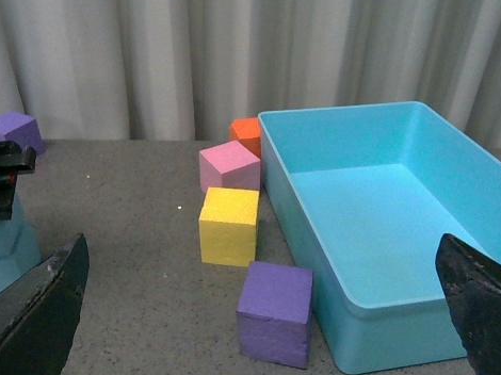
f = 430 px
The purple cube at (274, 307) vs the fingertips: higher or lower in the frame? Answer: lower
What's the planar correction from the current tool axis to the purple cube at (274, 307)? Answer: 0.037 m right and 0.214 m down
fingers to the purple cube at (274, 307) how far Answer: 0.269 m
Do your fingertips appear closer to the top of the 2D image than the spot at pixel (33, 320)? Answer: yes
